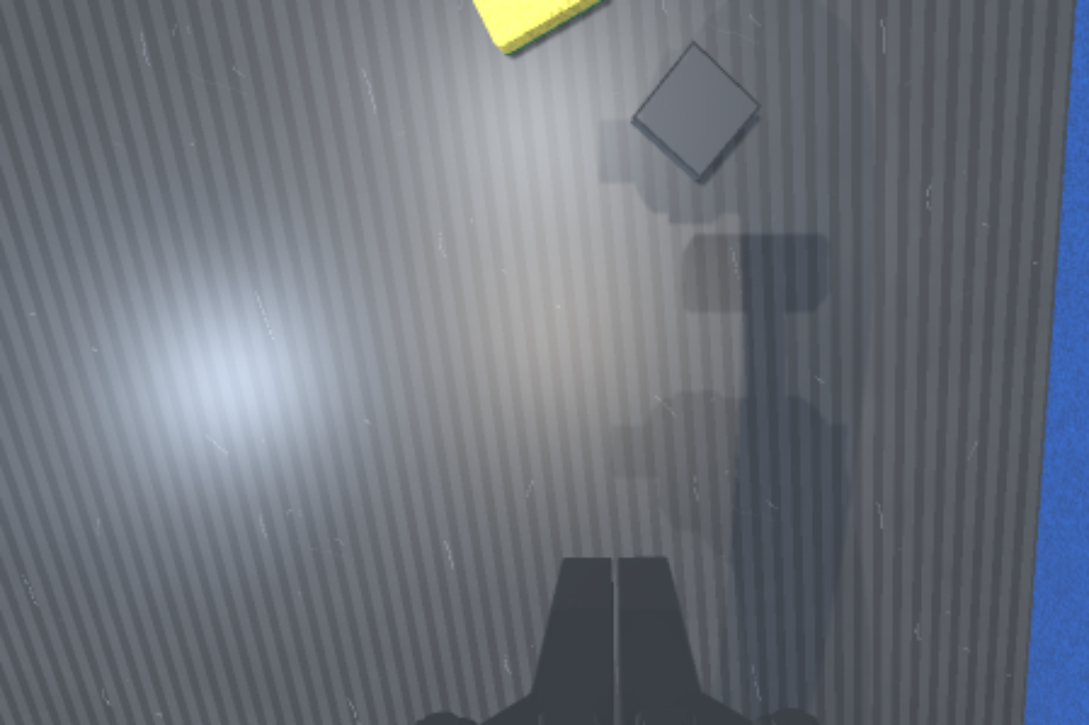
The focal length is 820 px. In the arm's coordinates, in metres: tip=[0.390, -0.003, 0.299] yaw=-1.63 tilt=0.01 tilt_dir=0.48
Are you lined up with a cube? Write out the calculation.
Cube: at (694, 112)
Going straight down, the gripper lands at: (617, 323)
Gap right in the picture ~ 0.036 m
Gap up in the picture ~ 0.100 m
Picture right, in the arm's axes = (cos(yaw), sin(yaw)) = (cos(-1.63), sin(-1.63)) = (-0.059, -0.998)
Picture up, in the arm's axes = (-sin(yaw), cos(yaw)) = (0.998, -0.059)
Move = gap right * picture right + gap up * picture up = 0.036 * (-0.059, -0.998) + 0.100 * (0.998, -0.059) = (0.098, -0.042) m
Target = tip + move = (0.390, -0.003) + (0.098, -0.042) = (0.488, -0.045) m
Length of the move = sqrt(0.098**2 + (-0.042)**2) = 0.107 m
Lined up (within 0.02 m)? 0.107 >= 0.02, so no
